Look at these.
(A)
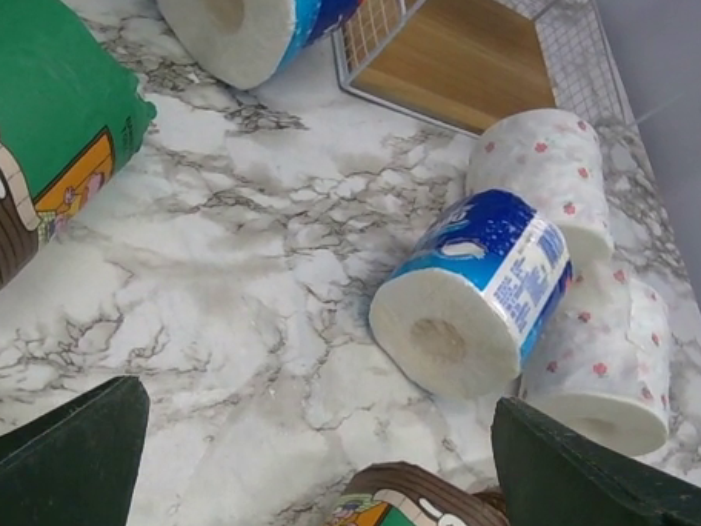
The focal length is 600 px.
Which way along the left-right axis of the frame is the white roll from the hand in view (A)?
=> left
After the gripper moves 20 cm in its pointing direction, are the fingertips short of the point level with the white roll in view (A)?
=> yes
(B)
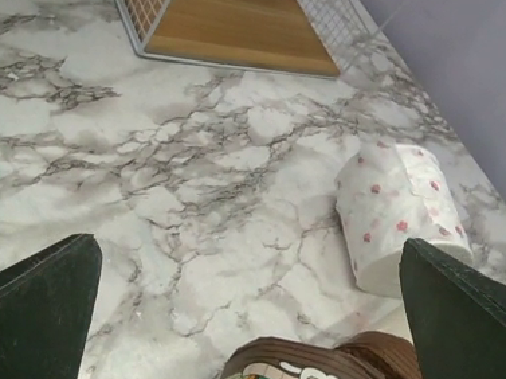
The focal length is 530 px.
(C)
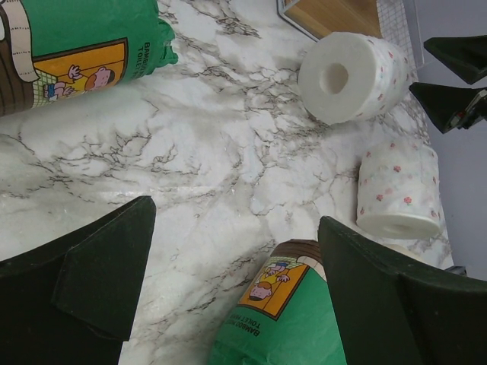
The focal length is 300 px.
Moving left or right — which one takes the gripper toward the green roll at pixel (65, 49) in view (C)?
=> left
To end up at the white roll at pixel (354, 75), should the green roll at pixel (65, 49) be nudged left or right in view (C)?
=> right
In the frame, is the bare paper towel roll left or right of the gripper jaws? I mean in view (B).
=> right
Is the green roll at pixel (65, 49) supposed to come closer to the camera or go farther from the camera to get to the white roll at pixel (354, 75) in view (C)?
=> farther
